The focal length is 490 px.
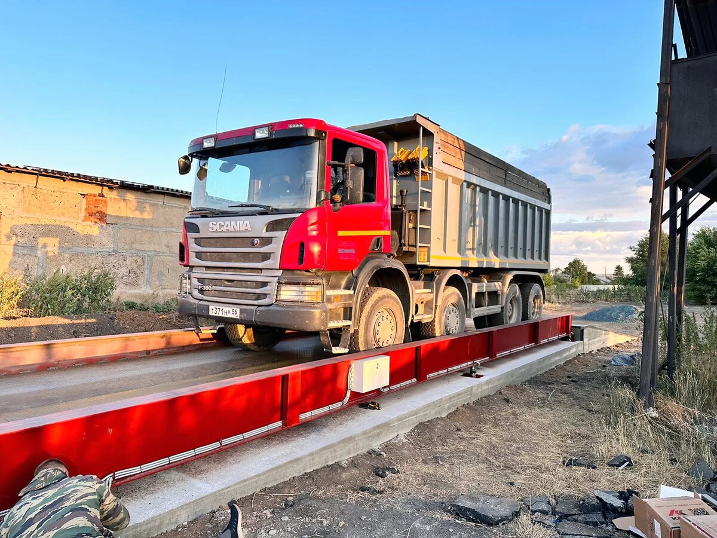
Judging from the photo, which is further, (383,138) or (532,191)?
(532,191)

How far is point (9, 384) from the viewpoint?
450cm

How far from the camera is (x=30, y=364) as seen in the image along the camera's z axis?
483cm

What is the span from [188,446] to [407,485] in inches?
63.5

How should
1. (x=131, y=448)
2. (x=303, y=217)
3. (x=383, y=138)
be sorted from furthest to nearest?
(x=383, y=138) → (x=303, y=217) → (x=131, y=448)

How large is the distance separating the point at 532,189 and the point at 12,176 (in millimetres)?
10439

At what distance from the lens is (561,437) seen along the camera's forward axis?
4.89 meters

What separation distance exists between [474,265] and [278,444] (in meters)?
5.14

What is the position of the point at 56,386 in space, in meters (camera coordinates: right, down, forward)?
(-2.82, 1.10, 4.60)

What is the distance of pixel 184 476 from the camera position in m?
3.31

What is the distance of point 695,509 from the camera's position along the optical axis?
2785mm

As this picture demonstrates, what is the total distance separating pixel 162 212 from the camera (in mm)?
11766

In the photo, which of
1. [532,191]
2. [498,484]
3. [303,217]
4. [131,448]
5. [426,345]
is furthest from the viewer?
[532,191]

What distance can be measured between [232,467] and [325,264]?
2089 mm

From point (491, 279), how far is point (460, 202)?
2152mm

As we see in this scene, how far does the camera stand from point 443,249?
7.27m

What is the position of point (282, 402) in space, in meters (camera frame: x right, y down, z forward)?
(-0.60, 1.06, 3.92)

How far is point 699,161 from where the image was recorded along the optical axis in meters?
5.15

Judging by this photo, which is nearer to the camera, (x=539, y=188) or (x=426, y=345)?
(x=426, y=345)

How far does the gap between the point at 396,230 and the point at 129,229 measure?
7.28 meters

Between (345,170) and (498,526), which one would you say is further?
(345,170)

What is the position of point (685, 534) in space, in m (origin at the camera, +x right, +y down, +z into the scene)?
(1.66, 1.34, 2.50)

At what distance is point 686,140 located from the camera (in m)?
5.28
